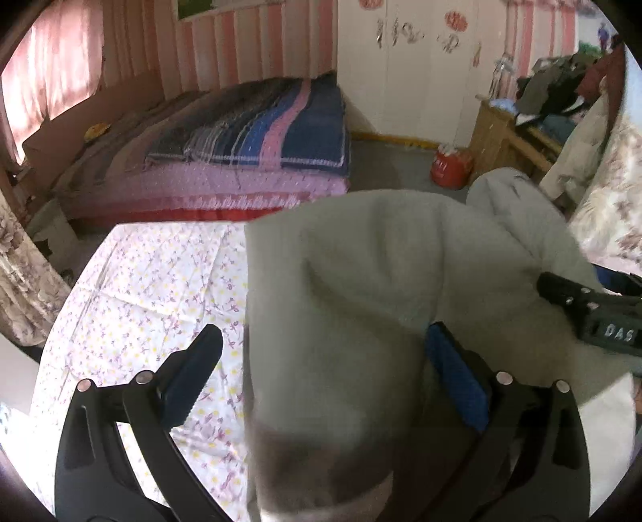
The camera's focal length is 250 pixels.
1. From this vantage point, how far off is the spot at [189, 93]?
approx. 202cm
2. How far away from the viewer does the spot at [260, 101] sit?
approx. 133cm
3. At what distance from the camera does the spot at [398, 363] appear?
approx. 10cm
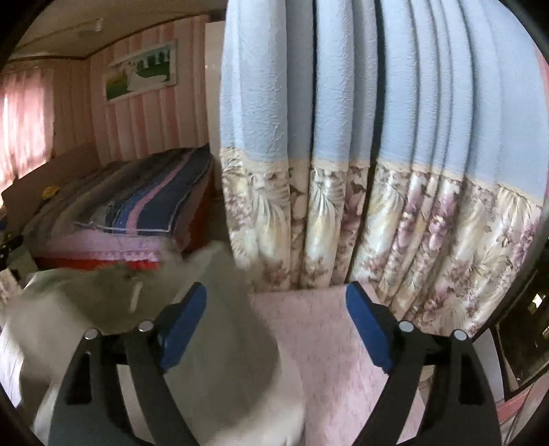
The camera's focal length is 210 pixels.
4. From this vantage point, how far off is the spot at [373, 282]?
approx. 38cm
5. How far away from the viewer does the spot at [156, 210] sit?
approx. 111cm
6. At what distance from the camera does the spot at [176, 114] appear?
approx. 239cm
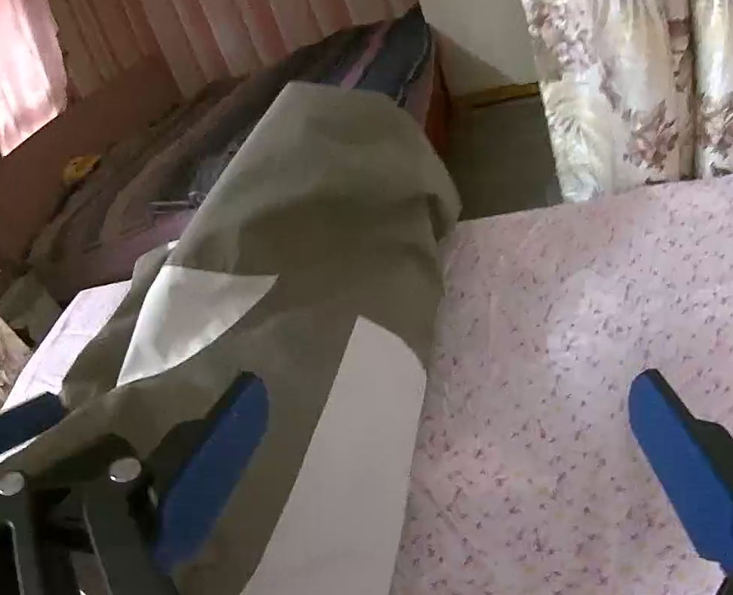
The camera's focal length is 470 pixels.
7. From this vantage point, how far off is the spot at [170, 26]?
approx. 291cm
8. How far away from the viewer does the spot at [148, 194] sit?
approx. 164cm
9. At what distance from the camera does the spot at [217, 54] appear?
approx. 302cm
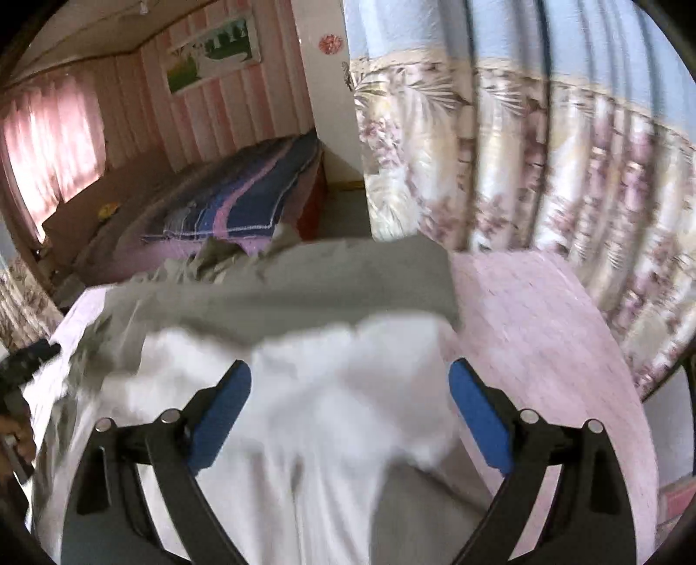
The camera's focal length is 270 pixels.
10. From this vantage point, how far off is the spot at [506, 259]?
approx. 29cm
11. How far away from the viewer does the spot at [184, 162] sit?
approx. 271cm
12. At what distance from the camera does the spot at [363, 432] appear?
approx. 13cm
